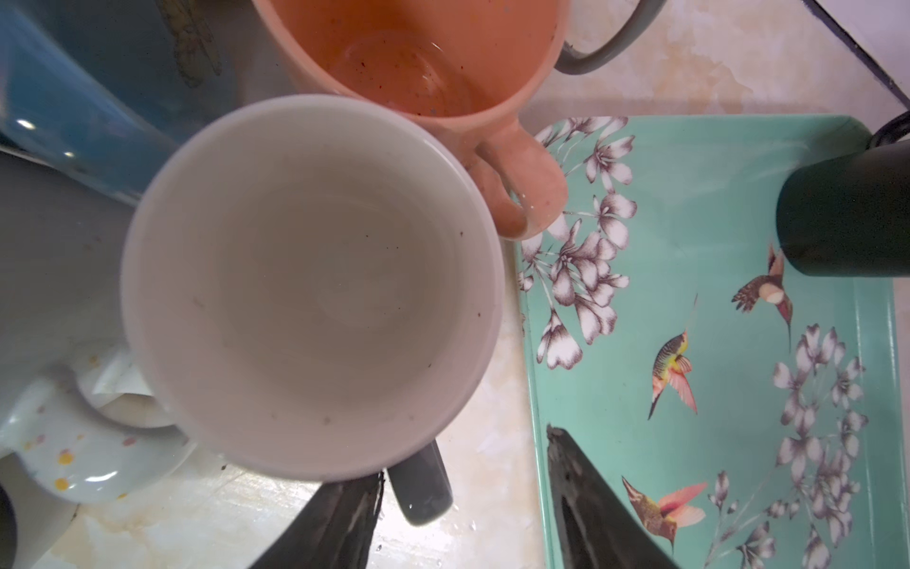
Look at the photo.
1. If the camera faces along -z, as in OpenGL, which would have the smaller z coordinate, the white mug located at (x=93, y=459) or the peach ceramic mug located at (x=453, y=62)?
the peach ceramic mug
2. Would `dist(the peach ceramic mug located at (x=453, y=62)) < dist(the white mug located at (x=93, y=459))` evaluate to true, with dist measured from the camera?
no
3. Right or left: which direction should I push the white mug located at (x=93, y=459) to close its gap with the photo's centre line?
right
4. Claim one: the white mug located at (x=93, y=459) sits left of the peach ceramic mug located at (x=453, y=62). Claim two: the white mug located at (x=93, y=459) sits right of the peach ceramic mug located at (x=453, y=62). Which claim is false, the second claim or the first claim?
the second claim
